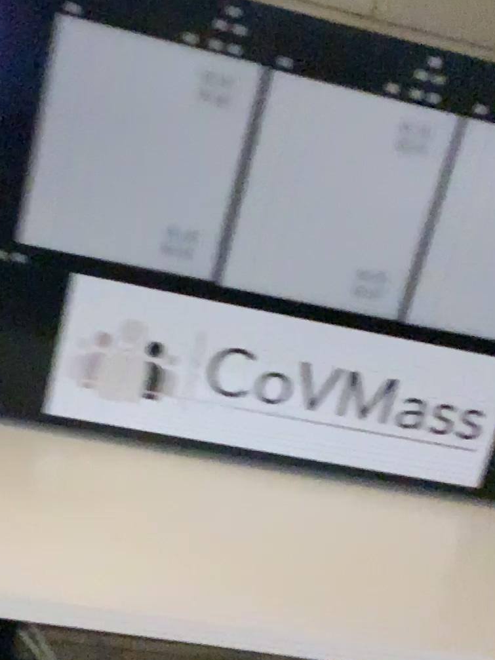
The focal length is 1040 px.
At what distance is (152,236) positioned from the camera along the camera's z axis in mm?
1142

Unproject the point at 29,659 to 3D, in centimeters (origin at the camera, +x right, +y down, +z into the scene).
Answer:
(-40, 60, 188)

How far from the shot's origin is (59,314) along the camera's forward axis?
1144mm

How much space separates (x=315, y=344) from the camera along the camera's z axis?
47.3 inches

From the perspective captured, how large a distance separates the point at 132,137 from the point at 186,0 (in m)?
0.15

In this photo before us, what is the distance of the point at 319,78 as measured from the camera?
1.12 metres

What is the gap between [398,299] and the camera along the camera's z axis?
1206mm

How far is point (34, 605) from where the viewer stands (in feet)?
2.87

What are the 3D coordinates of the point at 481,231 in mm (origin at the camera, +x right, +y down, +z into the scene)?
(269, -113, 1200)

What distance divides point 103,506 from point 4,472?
0.36 feet

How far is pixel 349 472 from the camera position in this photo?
4.19 feet

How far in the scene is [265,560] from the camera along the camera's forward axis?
1.03 meters

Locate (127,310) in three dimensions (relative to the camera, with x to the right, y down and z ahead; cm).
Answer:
(-13, -2, 115)

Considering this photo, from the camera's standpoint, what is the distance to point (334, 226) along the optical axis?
117 cm
